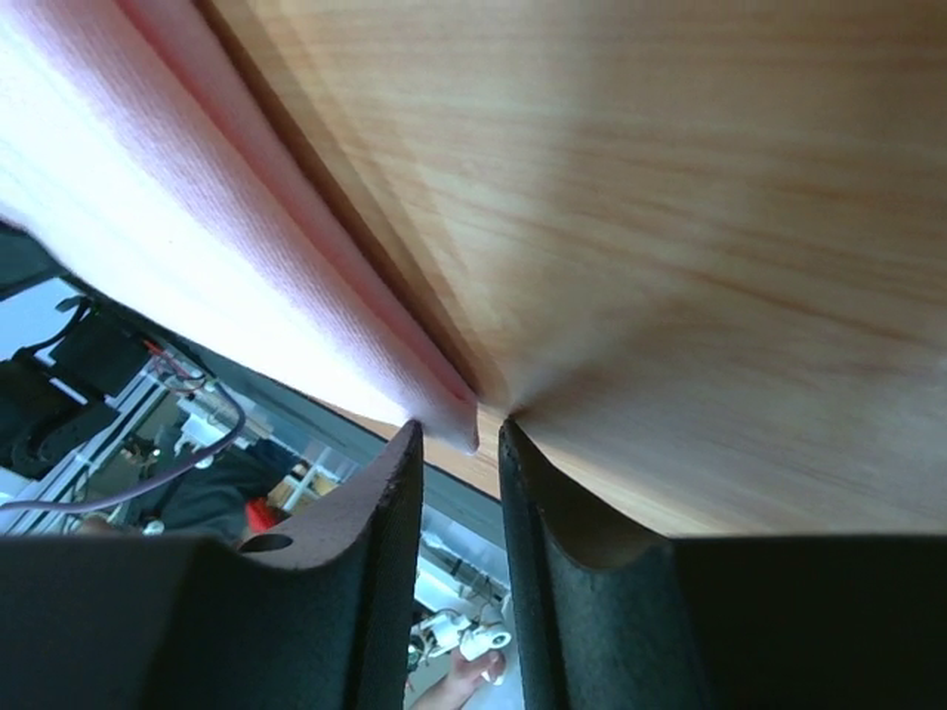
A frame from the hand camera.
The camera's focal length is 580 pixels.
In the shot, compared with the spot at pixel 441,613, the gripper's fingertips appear higher.
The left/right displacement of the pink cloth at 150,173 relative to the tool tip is 4 centimetres left.
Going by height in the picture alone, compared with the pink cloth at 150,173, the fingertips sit lower.
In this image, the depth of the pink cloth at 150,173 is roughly 8 centimetres.
